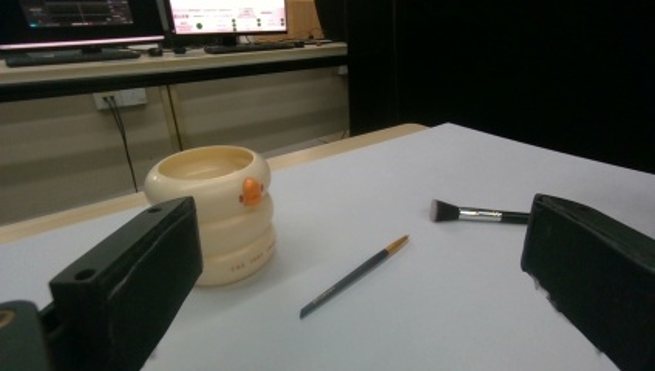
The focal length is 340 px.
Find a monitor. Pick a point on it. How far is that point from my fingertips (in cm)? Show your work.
Where the fingertips would meet: at (356, 207), depth: about 11.4 cm
Monitor: at (206, 22), depth: about 163.8 cm
Forward = object depth - fingertip depth = 163.8 - 11.4 = 152.4 cm
Right of the fingertips: about -60.9 cm
Down from the fingertips: about -81.0 cm
Distance = sqrt(forward^2 + right^2 + down^2) = sqrt(152.4^2 + (-60.9)^2 + (-81.0)^2) = 183.0 cm
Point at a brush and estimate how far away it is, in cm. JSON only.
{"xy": [444, 212], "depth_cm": 37.6}
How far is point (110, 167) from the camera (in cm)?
133.2
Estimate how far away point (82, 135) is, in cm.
123.9
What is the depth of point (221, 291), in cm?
28.6
